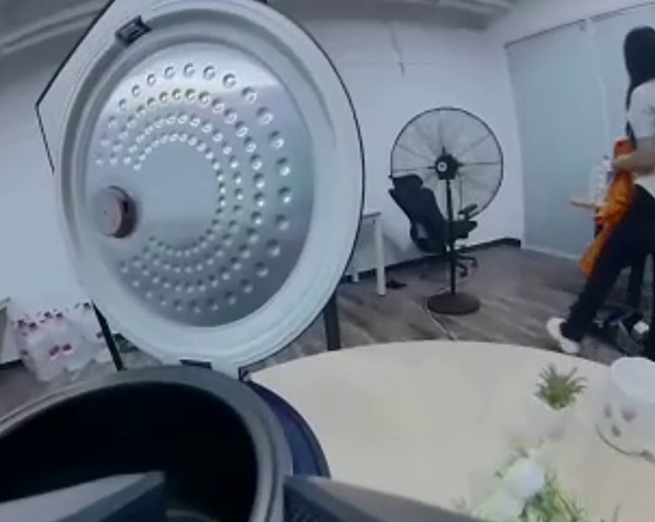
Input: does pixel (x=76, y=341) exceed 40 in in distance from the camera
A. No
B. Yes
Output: B
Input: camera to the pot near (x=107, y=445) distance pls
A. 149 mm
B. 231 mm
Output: A
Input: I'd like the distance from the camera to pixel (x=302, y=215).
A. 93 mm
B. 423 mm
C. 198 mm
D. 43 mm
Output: C
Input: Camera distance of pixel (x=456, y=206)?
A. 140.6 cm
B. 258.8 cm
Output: B
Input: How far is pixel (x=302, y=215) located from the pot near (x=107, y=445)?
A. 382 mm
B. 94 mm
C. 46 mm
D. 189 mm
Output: D
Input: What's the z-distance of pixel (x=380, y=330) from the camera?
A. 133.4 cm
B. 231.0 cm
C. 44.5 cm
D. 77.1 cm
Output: B
